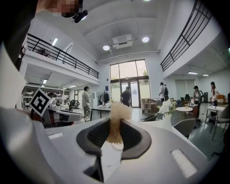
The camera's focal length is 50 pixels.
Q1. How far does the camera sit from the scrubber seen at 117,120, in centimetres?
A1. 8.9 cm

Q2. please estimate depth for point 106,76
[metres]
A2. 5.238 m

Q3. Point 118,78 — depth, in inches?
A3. 204.1 in

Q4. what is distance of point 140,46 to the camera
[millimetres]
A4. 4045 mm

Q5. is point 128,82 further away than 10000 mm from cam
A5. No

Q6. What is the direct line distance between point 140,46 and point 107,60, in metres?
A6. 3.608 m

